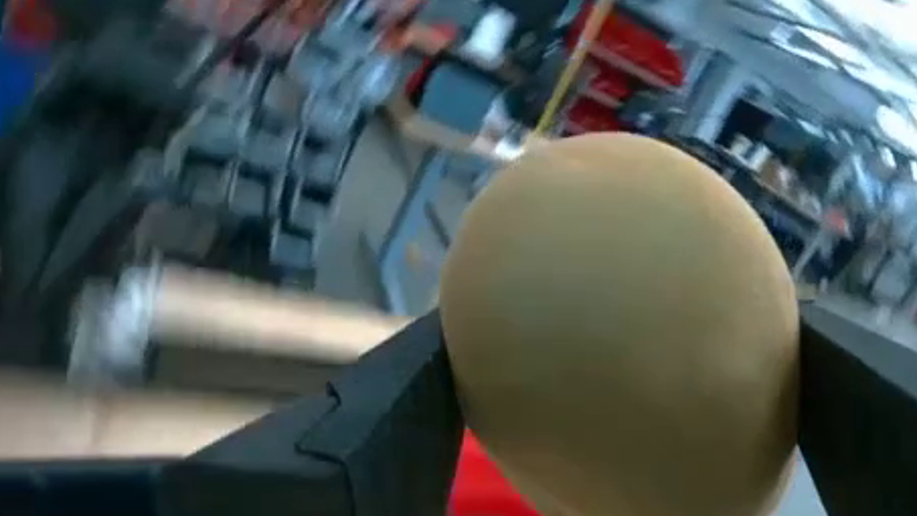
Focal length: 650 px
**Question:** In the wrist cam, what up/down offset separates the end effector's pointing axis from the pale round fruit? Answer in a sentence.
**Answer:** In the tool frame, the up-or-down offset from the tool line to the pale round fruit is 1.5 cm up.

